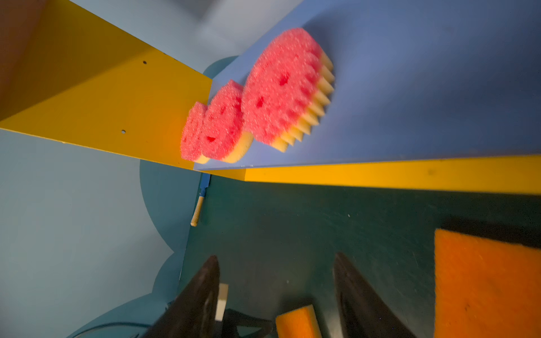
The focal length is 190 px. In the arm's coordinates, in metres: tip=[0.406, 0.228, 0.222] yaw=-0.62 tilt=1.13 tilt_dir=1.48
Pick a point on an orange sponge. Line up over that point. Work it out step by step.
Orange sponge: pixel (487, 271)
Where the gripper would land: (399, 253)
Gap right in the image ~ 0.069 m
Gap up in the image ~ -0.012 m
Image right, in the arm's axes = (cos(yaw), sin(yaw)) = (cos(-0.62), sin(-0.62)) = (0.814, -0.581)
Image up, in the arm's axes = (-sin(yaw), cos(yaw)) = (0.581, 0.814)
Move = gap right * image right + gap up * image up = 0.069 * (0.814, -0.581) + (-0.012) * (0.581, 0.814) = (0.049, -0.050) m
New position = tip + move = (0.406, 0.228) + (0.049, -0.050) = (0.455, 0.178) m
Length of the move = sqrt(0.049**2 + (-0.050)**2) = 0.070 m
Already lined up (within 0.02 m)? 0.070 >= 0.02, so no
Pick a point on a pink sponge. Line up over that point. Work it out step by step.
Pink sponge: pixel (288, 88)
Where the gripper would land: (399, 253)
Gap right in the image ~ -0.004 m
Gap up in the image ~ 0.125 m
Image right, in the arm's axes = (cos(yaw), sin(yaw)) = (cos(-0.62), sin(-0.62)) = (0.814, -0.581)
Image up, in the arm's axes = (-sin(yaw), cos(yaw)) = (0.581, 0.814)
Move = gap right * image right + gap up * image up = -0.004 * (0.814, -0.581) + 0.125 * (0.581, 0.814) = (0.069, 0.104) m
New position = tip + move = (0.406, 0.228) + (0.069, 0.104) = (0.475, 0.332) m
Length of the move = sqrt(0.069**2 + 0.104**2) = 0.125 m
Already lined up (within 0.02 m)? 0.125 >= 0.02, so no
